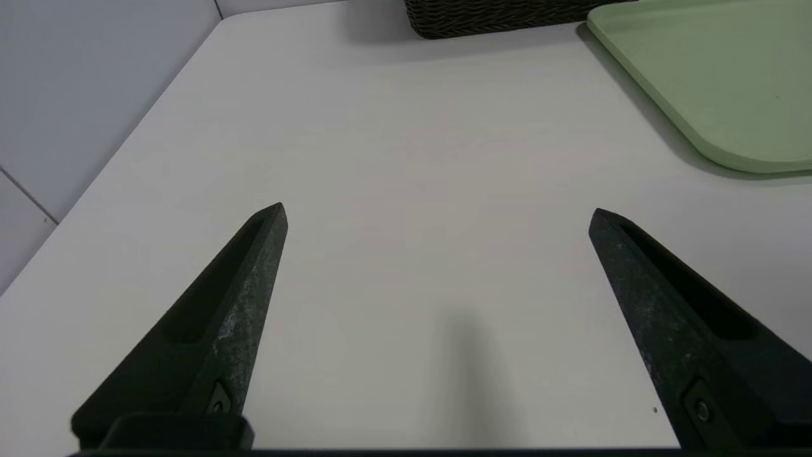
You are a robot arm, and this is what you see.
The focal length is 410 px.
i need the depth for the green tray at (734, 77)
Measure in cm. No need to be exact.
approx. 31 centimetres
